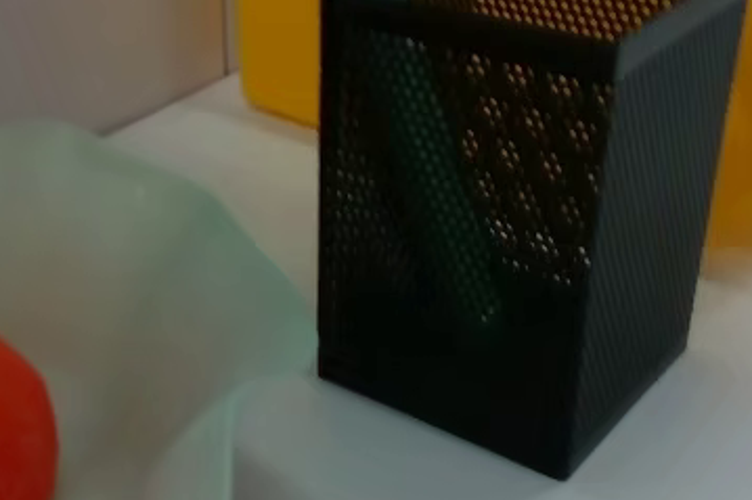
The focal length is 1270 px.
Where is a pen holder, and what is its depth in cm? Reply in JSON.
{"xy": [522, 114], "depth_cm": 26.2}
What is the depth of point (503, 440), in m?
0.30
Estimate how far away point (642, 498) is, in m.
0.29
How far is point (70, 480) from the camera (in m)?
0.29
